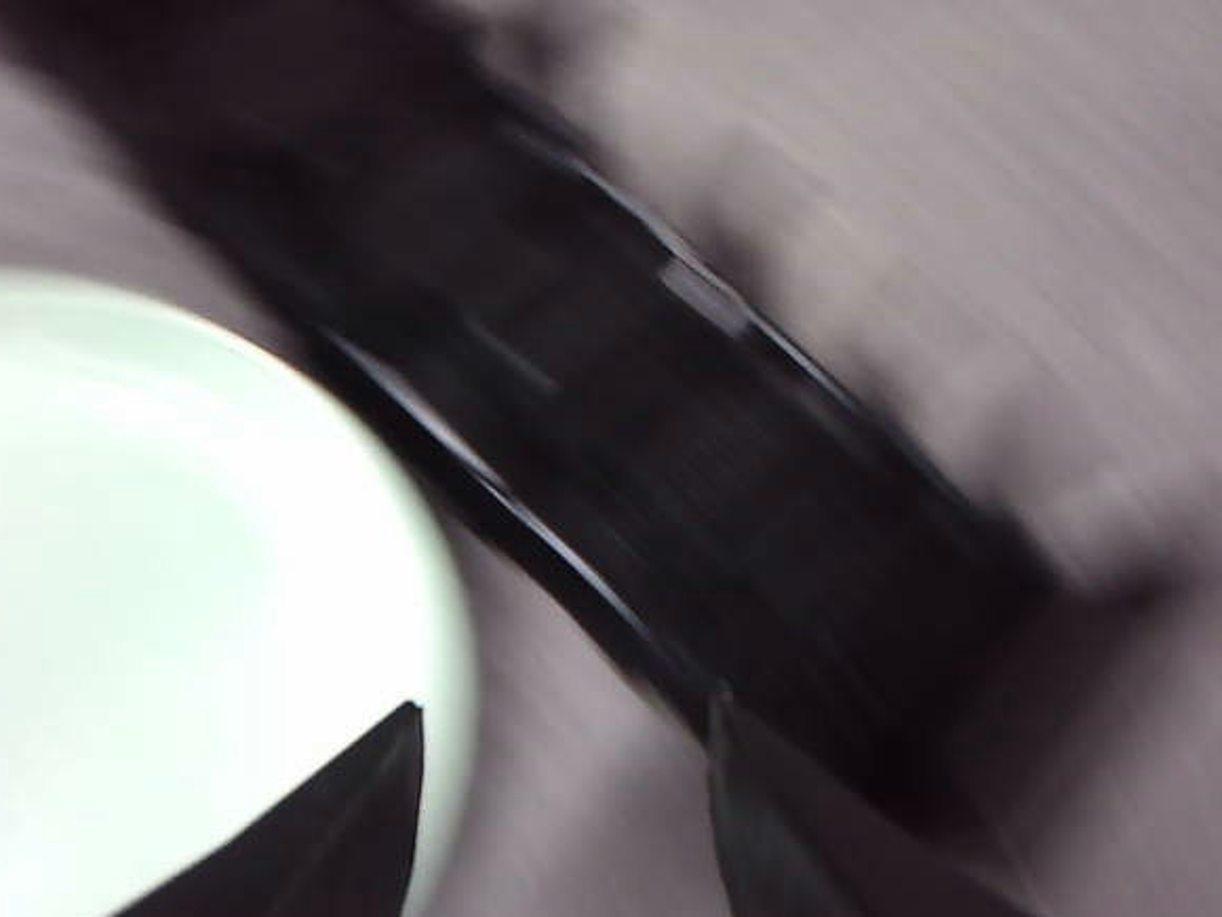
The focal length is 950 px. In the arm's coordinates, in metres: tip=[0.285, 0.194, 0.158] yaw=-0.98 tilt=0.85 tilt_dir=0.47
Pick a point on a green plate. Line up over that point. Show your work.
Green plate: pixel (104, 631)
Where the gripper would land: (484, 858)
Offset right in the image ≈ -0.098 m
Offset up in the image ≈ 0.049 m
Image right, in the arm's axes = (cos(yaw), sin(yaw)) = (cos(-0.98), sin(-0.98)) = (0.557, -0.830)
Image up, in the arm's axes = (-sin(yaw), cos(yaw)) = (0.830, 0.557)
Move = offset right × image right + offset up × image up = -0.098 × (0.557, -0.830) + 0.049 × (0.830, 0.557) = (-0.014, 0.109) m
Goal = tip + move = (0.285, 0.194) + (-0.014, 0.109) = (0.271, 0.303) m
Distance to move = √((-0.014)² + 0.109²) = 0.110 m
Lined up before moving (within 0.02 m)? 0.110 ≥ 0.02, so no
